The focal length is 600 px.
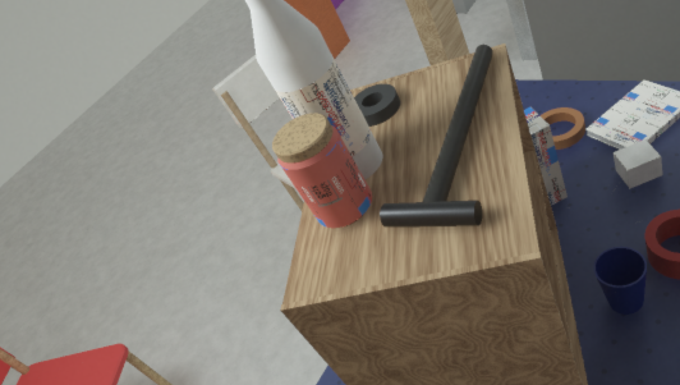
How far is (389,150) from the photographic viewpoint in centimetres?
77.5

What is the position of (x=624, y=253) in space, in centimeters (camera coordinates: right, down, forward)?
(44.5, 9.6, 89.1)

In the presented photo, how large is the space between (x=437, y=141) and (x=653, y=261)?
462 mm

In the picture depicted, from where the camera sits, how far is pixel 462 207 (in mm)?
608

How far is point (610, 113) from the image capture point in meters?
1.21

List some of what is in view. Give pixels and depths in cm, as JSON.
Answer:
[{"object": "box", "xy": [638, 164], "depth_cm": 103.9}, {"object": "bottle", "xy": [299, 58], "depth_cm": 64.4}, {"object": "jar", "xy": [322, 170], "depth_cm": 64.7}]

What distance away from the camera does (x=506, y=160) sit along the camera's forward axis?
0.67 m

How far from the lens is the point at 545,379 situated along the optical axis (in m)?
0.71

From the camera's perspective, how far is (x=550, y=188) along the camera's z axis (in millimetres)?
1099

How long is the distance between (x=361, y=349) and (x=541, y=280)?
0.23 m

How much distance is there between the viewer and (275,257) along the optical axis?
2.72 meters

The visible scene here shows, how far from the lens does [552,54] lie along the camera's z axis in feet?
5.34

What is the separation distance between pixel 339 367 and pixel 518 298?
0.25 metres

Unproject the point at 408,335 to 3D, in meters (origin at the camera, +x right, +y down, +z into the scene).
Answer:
(0.077, 0.162, 0.667)
